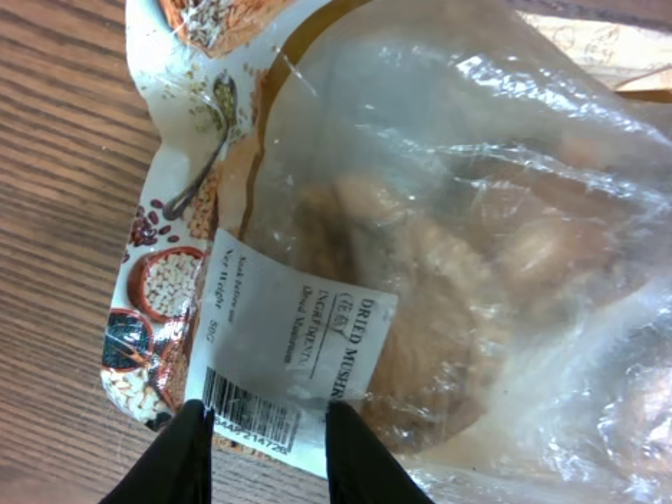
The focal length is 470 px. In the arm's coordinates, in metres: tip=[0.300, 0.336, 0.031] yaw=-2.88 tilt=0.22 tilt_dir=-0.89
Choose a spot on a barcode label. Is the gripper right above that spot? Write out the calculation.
Barcode label: pixel (252, 417)
Spot straight below the gripper: (282, 418)
Error right in the image ≈ -0.007 m
Error up in the image ≈ 0.000 m
Image right, in the arm's axes = (cos(yaw), sin(yaw)) = (cos(-2.88), sin(-2.88)) = (-0.966, -0.259)
Image up, in the arm's axes = (-sin(yaw), cos(yaw)) = (0.259, -0.966)
Move = error right × image right + error up × image up = -0.007 × (-0.966, -0.259) + 0.000 × (0.259, -0.966) = (0.007, 0.002) m
Goal = tip + move = (0.300, 0.336) + (0.007, 0.002) = (0.307, 0.338) m
Length of the move = √(0.007² + 0.002²) = 0.007 m
Lined up (within 0.02 m)? 0.007 < 0.02, so yes
